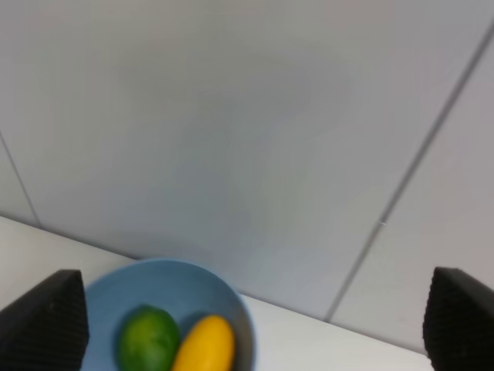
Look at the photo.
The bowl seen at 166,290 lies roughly 408 mm from the fingertips.
